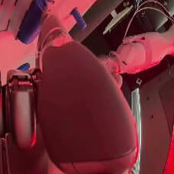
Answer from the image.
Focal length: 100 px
Q1. If I drew a straight line from pixel [91, 15] to the block at [33, 19], how long would it be?
a: 34.6 inches b: 21.3 inches c: 13.1 inches d: 8.1 inches
A1. c

Q2. What's the distance from my viewpoint to the block at [33, 19]?
a: 1.5 inches b: 2.5 inches c: 1.0 inches d: 4.0 inches
A2. d

Q3. From where this photo was taken, how far away is pixel [73, 31]?
a: 7.9 inches b: 2.1 inches c: 15.2 inches d: 4.1 inches
A3. c

Q4. Range to pixel [12, 58]?
a: 12.3 inches b: 7.7 inches
A4. b

